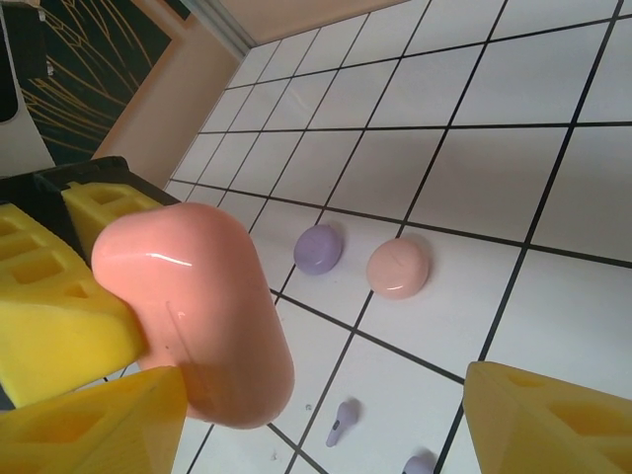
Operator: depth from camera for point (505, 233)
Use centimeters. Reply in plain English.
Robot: From where the picture was taken, point (505, 233) is about 27.6 centimeters away.
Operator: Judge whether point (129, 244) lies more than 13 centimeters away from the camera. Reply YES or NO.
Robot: NO
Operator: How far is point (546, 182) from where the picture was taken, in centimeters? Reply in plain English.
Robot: The distance between the lens and point (546, 182) is 27.4 centimeters.
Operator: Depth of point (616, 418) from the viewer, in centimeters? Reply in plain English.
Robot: From the viewpoint of this photo, point (616, 418) is 6.6 centimeters away.
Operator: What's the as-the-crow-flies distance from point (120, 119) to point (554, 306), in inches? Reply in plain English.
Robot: The actual distance between point (120, 119) and point (554, 306) is close to 28.1 inches.
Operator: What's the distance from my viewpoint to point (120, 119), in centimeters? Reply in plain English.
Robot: Point (120, 119) lies at roughly 68.8 centimeters from the camera.
